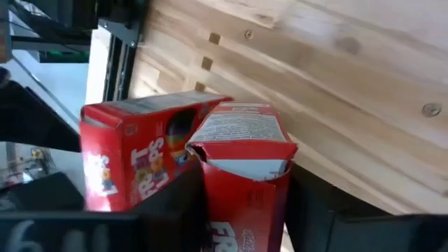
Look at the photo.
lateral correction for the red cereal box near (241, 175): 5 millimetres to the left
